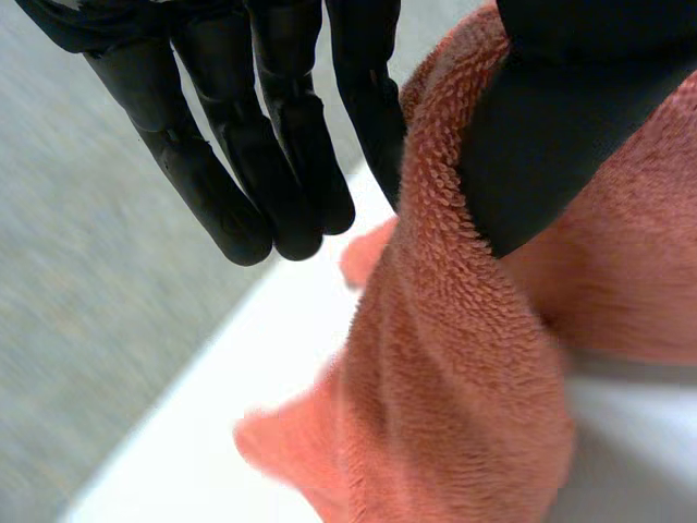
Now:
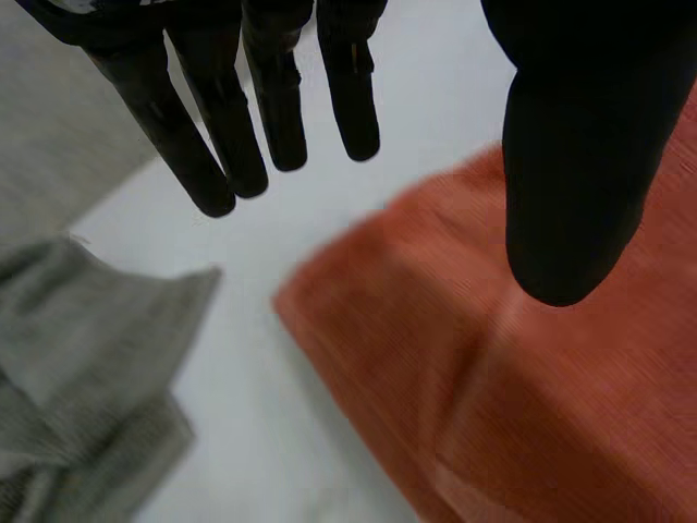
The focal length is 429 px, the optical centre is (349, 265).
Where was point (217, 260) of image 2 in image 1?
out of view
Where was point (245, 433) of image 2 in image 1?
out of view
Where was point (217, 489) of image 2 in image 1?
out of view
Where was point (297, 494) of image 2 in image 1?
out of view
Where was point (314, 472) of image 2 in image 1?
out of view
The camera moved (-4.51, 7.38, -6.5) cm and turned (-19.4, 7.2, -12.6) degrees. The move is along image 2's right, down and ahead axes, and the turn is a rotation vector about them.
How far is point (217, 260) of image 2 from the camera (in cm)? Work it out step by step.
In image 1: out of view, so can't triangulate
Depth ≈ 33.3 cm
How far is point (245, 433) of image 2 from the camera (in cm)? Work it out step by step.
In image 1: out of view, so can't triangulate
Depth ≈ 25.3 cm
